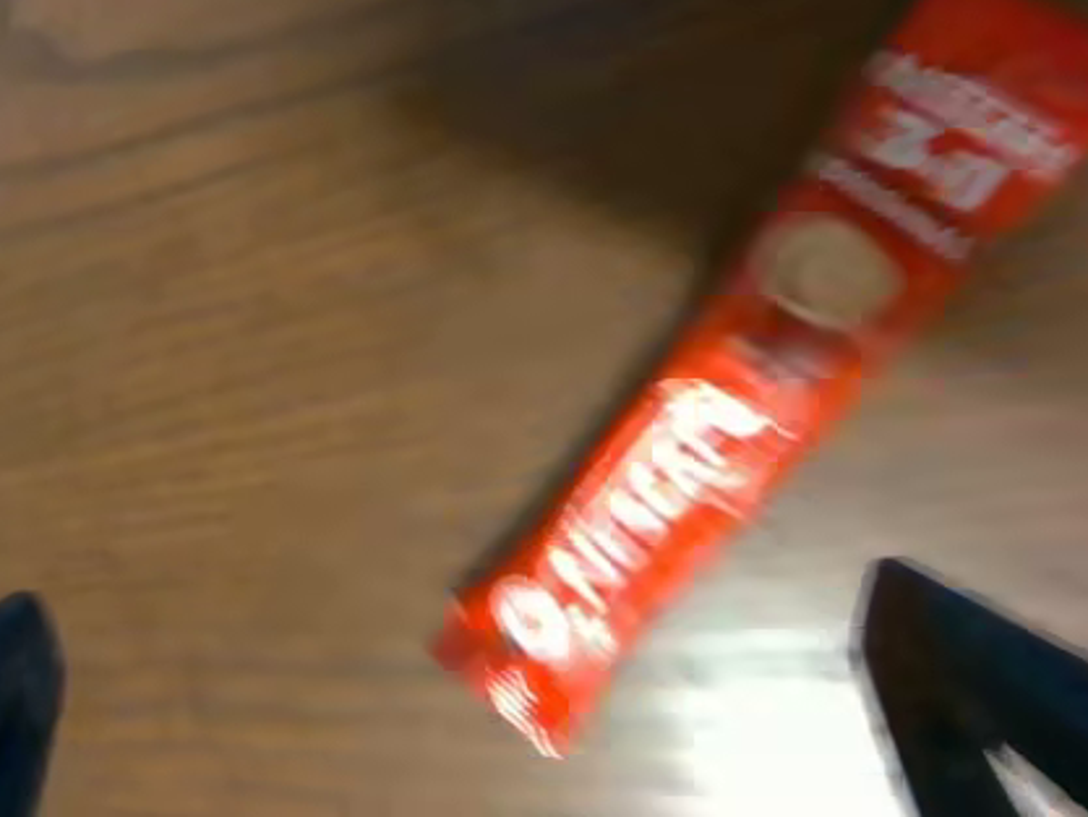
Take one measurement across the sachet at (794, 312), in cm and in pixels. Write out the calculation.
True span: about 16.0 cm
Edges: (467, 680), (1061, 14)
Span in the image = sqrt((1061 - 467)^2 + (680 - 14)^2) = 892 px
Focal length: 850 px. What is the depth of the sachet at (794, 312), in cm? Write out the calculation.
Distance from the camera = focal length * true span / span in the image = 850 * 16.0 / 892 = 15.2 cm
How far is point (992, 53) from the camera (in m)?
0.133
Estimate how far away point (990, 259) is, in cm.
13.9
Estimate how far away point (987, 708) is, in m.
0.072
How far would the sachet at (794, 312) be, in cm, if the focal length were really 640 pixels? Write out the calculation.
Distance from the camera = focal length * true span / span in the image = 640 * 16.0 / 892 = 11.5 cm
